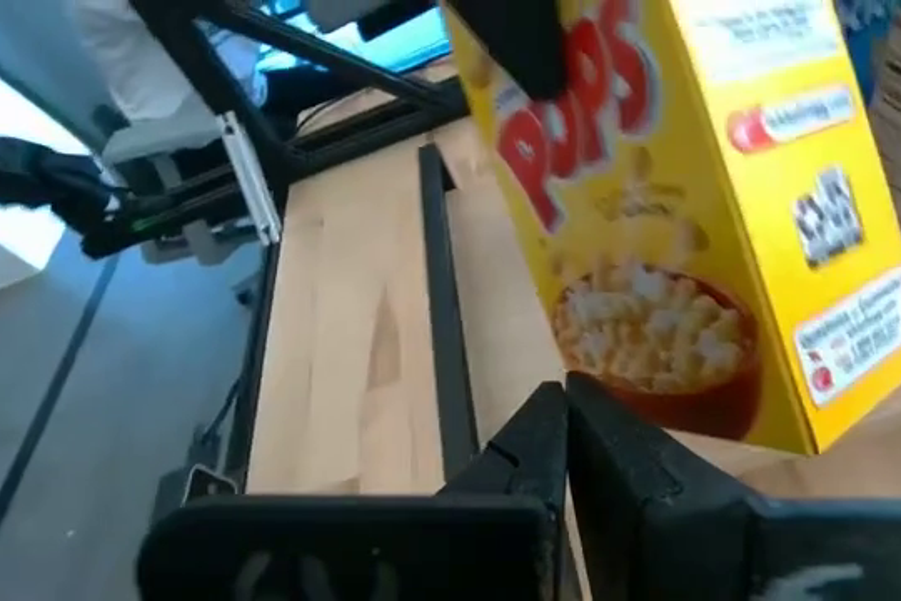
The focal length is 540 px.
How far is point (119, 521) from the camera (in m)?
1.456
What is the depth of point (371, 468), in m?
0.391
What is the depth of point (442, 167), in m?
0.596
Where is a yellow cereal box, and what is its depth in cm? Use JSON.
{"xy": [693, 184], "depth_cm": 9.6}
